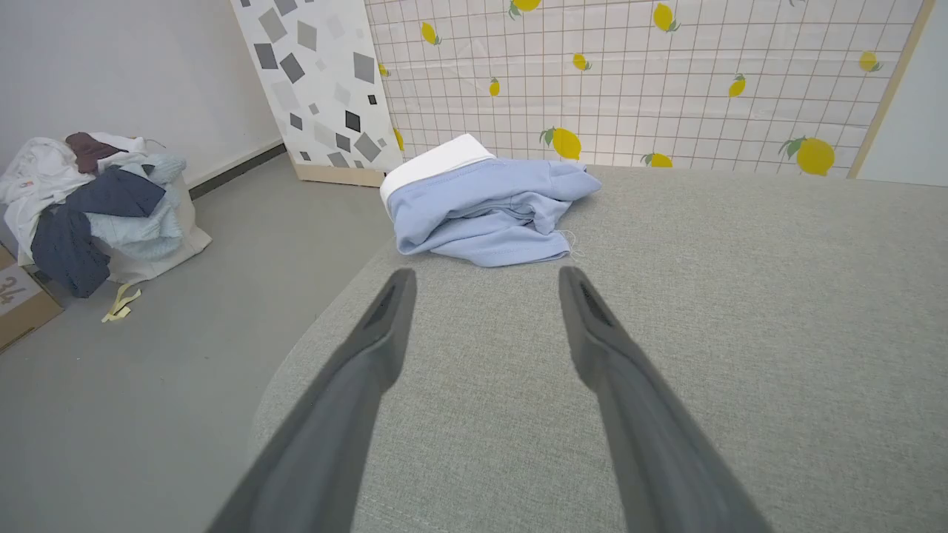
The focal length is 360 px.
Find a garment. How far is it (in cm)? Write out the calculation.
Location: (478, 213)
Edge pixels: (389, 212), (564, 212)
Apparent size = 564 − 389 = 175 px
Actual size ≈ 19.0 cm
Distance = focal length × actual size / apparent size = 360 × 19.0 / 175 = 39.1 cm
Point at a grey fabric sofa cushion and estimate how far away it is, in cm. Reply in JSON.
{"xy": [768, 276], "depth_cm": 30.2}
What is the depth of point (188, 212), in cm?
117.6
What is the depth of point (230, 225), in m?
1.38
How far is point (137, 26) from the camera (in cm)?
124.8
